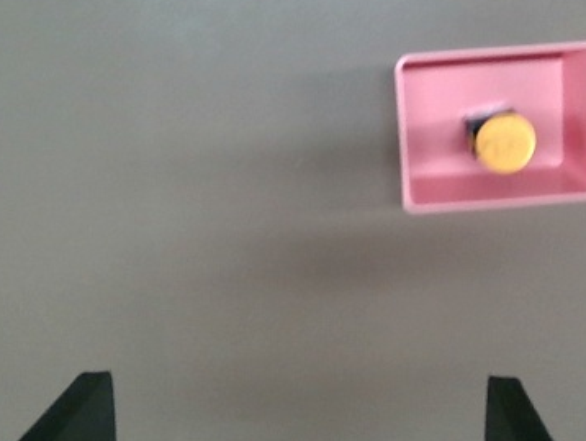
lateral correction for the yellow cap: Right
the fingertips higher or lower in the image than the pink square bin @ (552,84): Lower
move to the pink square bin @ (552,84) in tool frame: Right 17 cm, then up 8 cm, then forward 34 cm
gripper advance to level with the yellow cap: 26 cm
